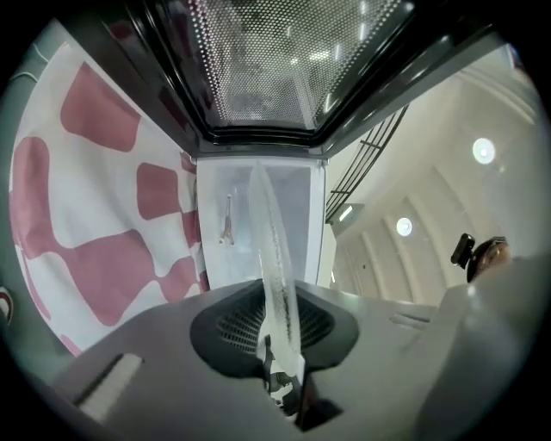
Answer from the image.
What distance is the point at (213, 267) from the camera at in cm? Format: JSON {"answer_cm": 24.0}
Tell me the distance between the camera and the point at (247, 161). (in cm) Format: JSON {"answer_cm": 20.4}
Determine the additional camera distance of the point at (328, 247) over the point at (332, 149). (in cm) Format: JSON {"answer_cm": 243.8}
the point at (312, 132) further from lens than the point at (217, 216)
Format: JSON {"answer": false}
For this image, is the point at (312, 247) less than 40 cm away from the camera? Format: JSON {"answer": true}
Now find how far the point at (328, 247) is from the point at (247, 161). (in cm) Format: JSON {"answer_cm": 277.5}
